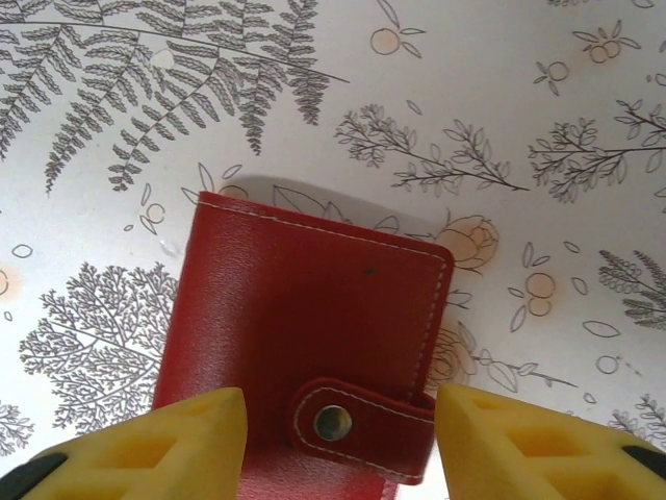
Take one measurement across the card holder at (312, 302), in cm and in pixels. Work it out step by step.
Actual span ≈ 7.3 cm
Edge pixels: (167, 332), (423, 390)
Span in pixels = √((423 - 167)² + (390 - 332)²) = 262 px
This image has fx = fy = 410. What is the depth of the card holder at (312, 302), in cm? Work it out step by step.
Depth = focal length · actual span / span in pixels = 410 · 7.3 / 262 = 11.4 cm
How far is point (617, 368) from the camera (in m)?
0.124
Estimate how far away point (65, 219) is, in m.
0.127
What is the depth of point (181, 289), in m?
0.112
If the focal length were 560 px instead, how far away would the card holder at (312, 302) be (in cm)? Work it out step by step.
Depth = focal length · actual span / span in pixels = 560 · 7.3 / 262 = 15.6 cm
